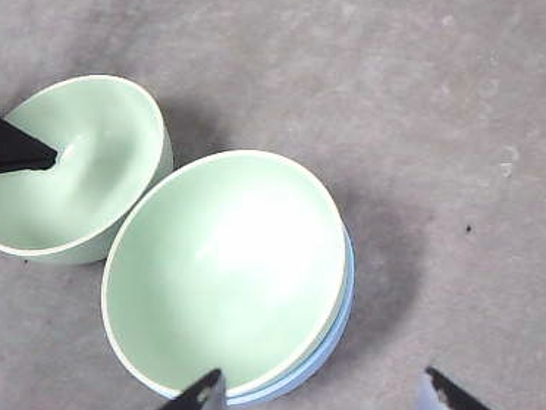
Question: Which sits closer to the camera, pixel x=238, y=31 or pixel x=413, y=147, in this frame?
Answer: Going with pixel x=413, y=147.

Question: Which sits closer to the camera, pixel x=347, y=157 or pixel x=446, y=269, in this frame?
Answer: Going with pixel x=446, y=269.

Question: Which sits closer to the camera, pixel x=532, y=359 or pixel x=391, y=112, in this frame?
Answer: Going with pixel x=532, y=359.

Question: I'd like the distance from the camera to the lone bowl at x=63, y=187. Answer in centimeters.
Answer: I'd estimate 47.5 cm.

